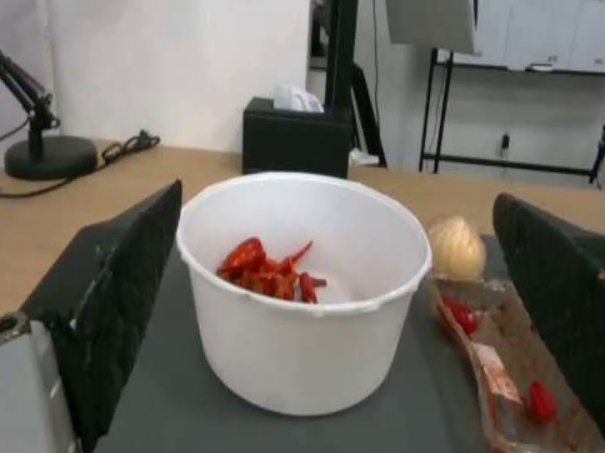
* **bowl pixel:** (306,284)
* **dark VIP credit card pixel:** dark VIP credit card not found
